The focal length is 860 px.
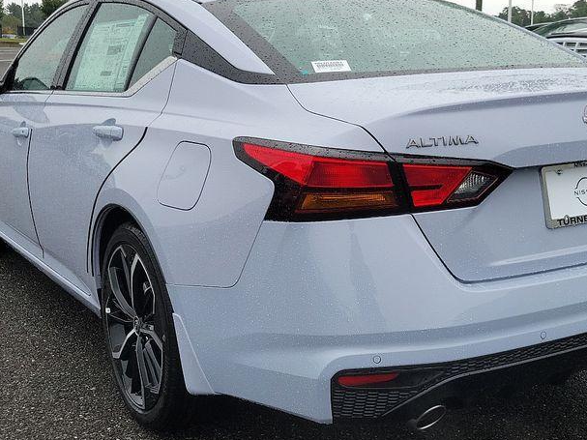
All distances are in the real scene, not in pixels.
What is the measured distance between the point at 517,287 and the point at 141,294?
125 centimetres

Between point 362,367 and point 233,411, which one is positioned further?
point 233,411

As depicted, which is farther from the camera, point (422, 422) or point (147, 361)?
point (147, 361)

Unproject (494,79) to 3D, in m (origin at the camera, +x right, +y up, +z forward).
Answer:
(0.59, 0.41, 2.50)

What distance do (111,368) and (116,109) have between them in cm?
97

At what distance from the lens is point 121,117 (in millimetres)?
2941

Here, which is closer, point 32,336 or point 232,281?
point 232,281

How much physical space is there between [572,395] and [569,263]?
1.07 m

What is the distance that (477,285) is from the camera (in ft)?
7.11

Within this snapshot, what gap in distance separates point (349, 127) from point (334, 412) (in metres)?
0.72

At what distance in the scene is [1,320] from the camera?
4033mm

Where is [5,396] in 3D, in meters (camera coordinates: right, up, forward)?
(-1.06, -0.65, 3.22)

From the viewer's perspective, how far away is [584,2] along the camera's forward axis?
62392mm

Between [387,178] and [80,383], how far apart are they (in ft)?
5.88

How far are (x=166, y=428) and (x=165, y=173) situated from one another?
0.85 meters

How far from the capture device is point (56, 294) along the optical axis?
4.41 m

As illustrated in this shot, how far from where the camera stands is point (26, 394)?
128 inches

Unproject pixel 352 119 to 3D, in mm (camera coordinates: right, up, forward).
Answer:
(148, 251, 2150)

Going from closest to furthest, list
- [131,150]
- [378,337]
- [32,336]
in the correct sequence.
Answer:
1. [378,337]
2. [131,150]
3. [32,336]

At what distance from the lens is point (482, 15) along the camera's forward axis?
3.47m

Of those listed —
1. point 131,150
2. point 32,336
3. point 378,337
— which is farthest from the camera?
point 32,336

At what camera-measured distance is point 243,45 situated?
2629mm

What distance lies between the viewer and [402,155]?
209cm
